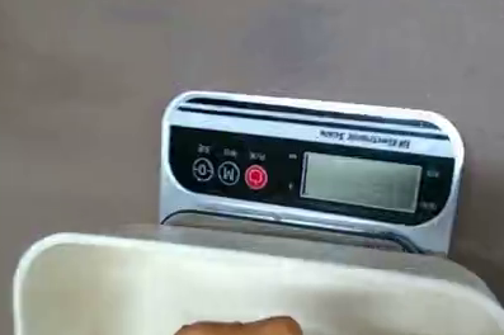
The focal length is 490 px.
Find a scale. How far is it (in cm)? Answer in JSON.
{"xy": [318, 171], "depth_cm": 23.2}
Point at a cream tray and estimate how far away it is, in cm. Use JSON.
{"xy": [67, 317], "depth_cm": 22.0}
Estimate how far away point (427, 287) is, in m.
0.154
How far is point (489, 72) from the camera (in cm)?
21.9
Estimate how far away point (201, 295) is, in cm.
23.9
